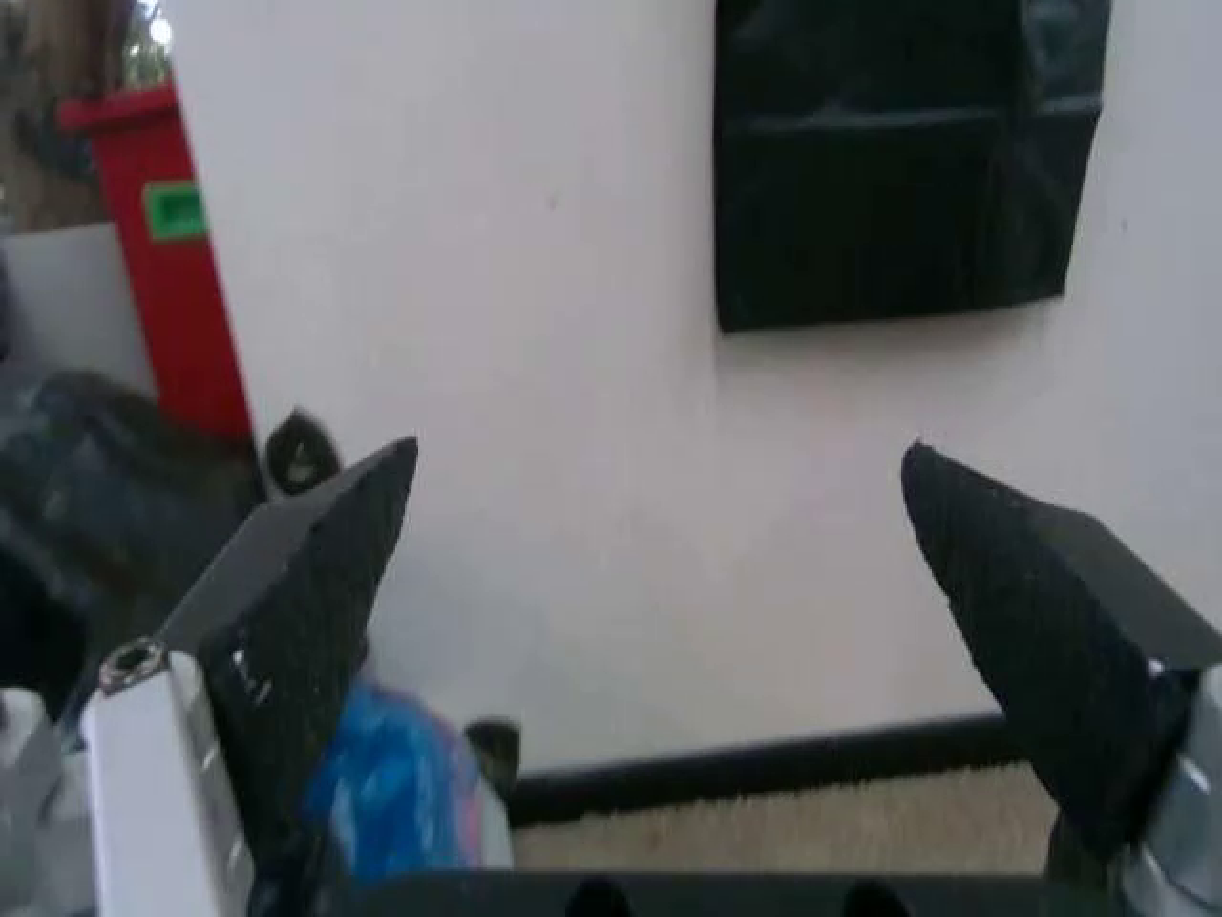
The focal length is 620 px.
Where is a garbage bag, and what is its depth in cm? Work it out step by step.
Location: (902, 142)
Opposite edges: (716, 165), (1085, 165)
Span in pixels = 1085 - 716 = 369 px
Actual span ≈ 30.6 cm
Depth = focal length * actual span / span in pixels = 620 * 30.6 / 369 = 51.4 cm
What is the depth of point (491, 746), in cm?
65.6
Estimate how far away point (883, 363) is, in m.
0.563
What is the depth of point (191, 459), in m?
0.489
